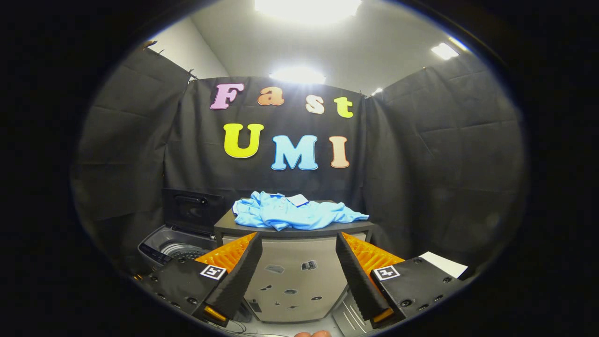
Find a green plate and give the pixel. This photo doesn't show any green plate.
So how far away from us is point x=238, y=86 in this picture? Roughly is fine. 1.09 m
Out of the black cloth booth wall at x=421, y=154 and point x=221, y=189, which one is the farther away? point x=221, y=189
how far is point x=312, y=188 from the small square black-and-white marker at x=213, y=271 in real life
Roughly is fine. 1.14 m
Locate the crumpled light-blue polo shirt with one point. x=295, y=215
